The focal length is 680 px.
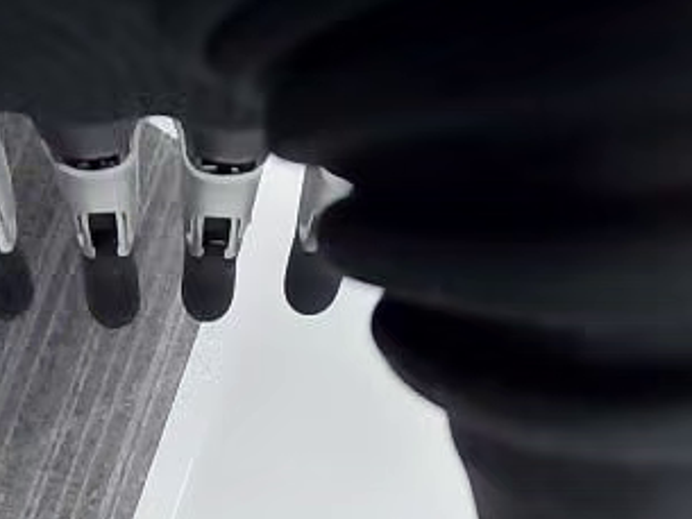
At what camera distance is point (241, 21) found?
6.5cm

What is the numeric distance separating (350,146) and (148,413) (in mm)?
570

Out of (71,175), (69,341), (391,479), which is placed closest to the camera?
(71,175)

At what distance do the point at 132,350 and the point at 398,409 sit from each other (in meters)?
0.304

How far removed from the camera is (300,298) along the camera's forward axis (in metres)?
0.188

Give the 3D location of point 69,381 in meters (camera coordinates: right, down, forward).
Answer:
(-0.235, 0.102, 0.549)

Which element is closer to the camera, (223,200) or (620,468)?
(620,468)

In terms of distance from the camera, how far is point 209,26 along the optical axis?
6.8cm

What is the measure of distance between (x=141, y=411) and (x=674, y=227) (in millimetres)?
582

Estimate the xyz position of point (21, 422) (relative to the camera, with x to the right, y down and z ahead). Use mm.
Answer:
(-268, 133, 524)

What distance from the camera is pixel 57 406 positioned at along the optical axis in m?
0.541

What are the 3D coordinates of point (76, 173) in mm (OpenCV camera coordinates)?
(-62, -20, 154)

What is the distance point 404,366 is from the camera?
71mm

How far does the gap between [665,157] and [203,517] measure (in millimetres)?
524

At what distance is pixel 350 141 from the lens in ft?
0.213

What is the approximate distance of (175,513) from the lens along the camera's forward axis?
22.24 inches

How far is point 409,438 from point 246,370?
0.243 m

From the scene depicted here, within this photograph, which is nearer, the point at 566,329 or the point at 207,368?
the point at 566,329

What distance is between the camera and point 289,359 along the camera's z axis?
509 mm

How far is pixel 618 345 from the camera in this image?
0.197ft

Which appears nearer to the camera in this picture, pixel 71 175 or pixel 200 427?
pixel 71 175

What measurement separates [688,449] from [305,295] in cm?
13.3

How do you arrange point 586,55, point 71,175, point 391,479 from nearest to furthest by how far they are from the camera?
point 586,55 < point 71,175 < point 391,479
